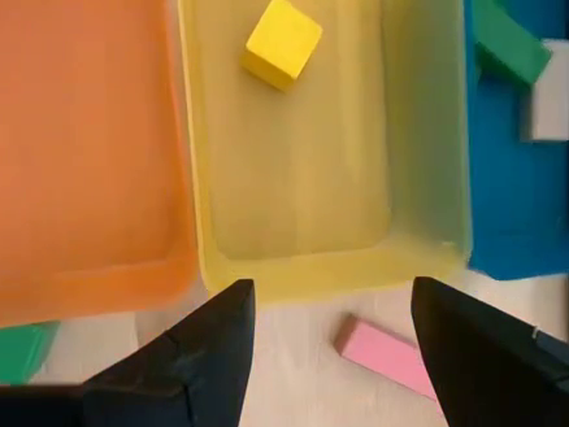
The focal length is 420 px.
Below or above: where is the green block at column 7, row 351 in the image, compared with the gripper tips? below
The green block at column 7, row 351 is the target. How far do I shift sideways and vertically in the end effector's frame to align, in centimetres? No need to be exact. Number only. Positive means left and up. (14, -7)
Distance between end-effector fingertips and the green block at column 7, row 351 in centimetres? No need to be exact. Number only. 17
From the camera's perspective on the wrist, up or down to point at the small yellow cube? up
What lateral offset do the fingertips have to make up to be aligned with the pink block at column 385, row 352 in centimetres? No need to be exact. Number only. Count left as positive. -5
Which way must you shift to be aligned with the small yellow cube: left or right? left
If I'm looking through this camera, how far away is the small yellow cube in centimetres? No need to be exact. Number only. 21
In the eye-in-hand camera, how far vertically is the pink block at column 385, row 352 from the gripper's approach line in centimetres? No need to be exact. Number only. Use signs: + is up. -10
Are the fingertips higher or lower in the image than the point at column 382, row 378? higher
